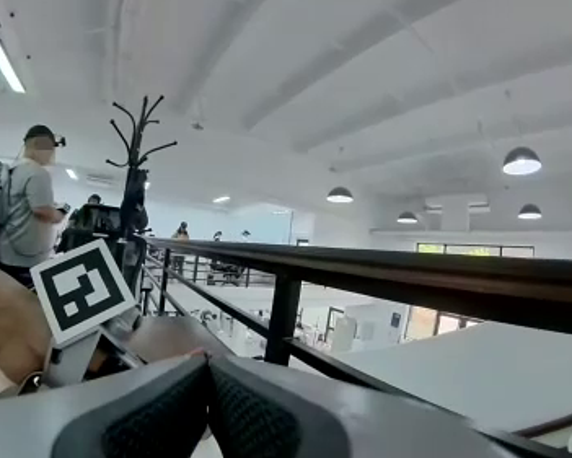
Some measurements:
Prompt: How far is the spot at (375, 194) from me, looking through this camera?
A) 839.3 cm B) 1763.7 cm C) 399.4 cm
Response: A

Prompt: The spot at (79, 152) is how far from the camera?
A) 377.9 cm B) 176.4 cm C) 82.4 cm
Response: A

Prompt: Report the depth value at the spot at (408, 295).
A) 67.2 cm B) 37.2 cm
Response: B

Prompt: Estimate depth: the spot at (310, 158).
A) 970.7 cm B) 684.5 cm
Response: B

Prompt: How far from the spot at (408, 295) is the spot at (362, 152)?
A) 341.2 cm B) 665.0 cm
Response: B

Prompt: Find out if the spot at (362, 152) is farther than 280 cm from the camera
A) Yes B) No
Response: A

